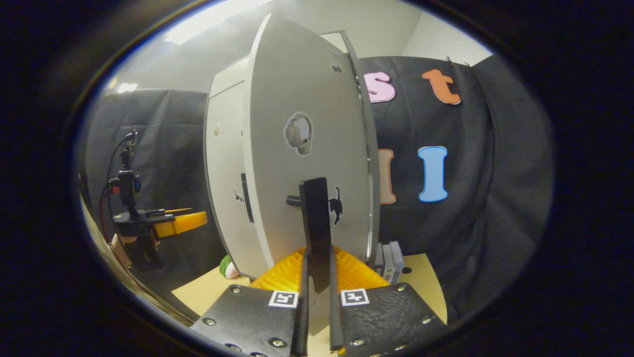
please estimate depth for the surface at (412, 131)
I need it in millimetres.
approx. 627 millimetres

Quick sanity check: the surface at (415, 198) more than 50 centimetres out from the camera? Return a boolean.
true

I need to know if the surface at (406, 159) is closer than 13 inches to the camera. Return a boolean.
false

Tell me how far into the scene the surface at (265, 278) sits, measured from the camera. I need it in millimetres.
approx. 86 millimetres

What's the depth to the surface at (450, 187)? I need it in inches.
approx. 22.4 inches

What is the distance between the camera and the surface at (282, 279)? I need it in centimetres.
approx. 8.7 centimetres

